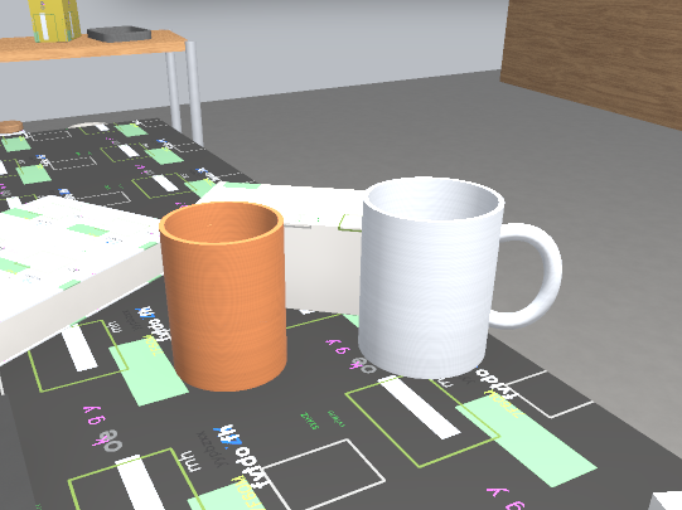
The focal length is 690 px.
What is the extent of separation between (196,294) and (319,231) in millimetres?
116

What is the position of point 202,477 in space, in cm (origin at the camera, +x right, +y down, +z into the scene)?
(-6.7, 10.7, 32.3)

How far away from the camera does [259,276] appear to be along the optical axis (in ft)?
1.21

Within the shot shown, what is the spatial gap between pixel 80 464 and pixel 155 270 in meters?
0.22

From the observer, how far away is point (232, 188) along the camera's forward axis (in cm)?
52.1

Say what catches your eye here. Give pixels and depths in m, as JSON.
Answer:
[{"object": "mug", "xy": [439, 275], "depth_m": 0.379}]

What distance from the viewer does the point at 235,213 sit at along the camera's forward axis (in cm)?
41.6

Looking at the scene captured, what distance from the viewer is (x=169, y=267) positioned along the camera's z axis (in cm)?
37.1

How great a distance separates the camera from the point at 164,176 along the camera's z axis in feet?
2.51

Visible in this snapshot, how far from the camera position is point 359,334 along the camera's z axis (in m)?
0.43

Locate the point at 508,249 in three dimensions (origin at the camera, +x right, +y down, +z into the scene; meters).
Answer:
(0.589, -0.015, 2.503)

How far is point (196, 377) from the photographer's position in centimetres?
38.9

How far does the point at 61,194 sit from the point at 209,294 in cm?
41.8

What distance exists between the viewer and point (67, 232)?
0.54 m
